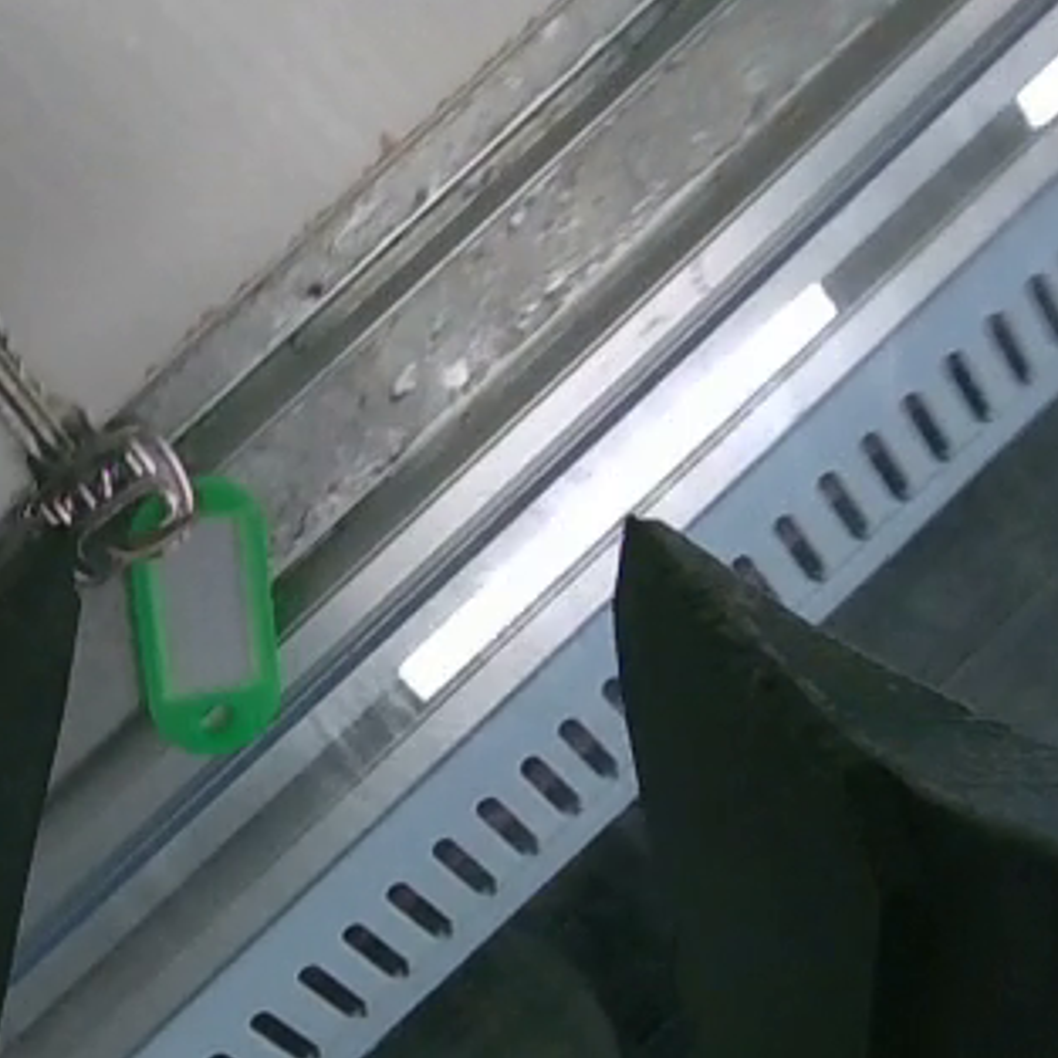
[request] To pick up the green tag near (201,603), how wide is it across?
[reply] Around 2.2 cm.
